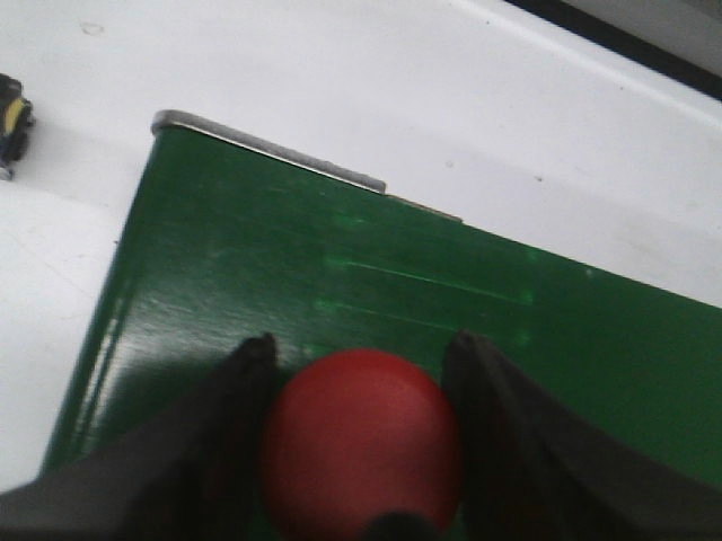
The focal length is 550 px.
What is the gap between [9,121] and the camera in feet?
0.647

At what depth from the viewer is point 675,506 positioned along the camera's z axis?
6.3 cm

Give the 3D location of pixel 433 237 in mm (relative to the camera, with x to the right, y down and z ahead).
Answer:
(26, -3, 202)

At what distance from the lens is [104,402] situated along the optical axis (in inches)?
6.23

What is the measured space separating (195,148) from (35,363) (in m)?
0.110

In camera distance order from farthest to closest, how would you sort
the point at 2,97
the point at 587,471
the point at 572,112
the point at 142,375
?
the point at 572,112
the point at 2,97
the point at 142,375
the point at 587,471

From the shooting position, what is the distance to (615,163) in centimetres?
33.2

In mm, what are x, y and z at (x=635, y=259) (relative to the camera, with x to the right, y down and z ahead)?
(157, 8, 319)

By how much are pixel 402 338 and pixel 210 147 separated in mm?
91

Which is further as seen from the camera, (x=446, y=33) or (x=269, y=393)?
(x=446, y=33)

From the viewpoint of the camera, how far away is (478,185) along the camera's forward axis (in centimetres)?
29.8

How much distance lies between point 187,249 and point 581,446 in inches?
5.20

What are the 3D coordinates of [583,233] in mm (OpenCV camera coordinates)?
(125, -7, 312)

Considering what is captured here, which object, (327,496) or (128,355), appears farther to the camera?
(128,355)

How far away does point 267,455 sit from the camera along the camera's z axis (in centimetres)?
10.6

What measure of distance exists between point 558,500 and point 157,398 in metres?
0.124

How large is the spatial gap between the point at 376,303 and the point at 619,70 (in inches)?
10.25

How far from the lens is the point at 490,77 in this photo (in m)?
0.318

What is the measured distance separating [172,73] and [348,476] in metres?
0.219

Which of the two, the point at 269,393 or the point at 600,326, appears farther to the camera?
the point at 600,326

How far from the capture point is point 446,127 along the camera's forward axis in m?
0.300

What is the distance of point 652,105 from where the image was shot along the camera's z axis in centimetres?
35.3

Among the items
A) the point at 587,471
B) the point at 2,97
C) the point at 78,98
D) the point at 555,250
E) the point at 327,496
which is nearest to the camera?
the point at 587,471
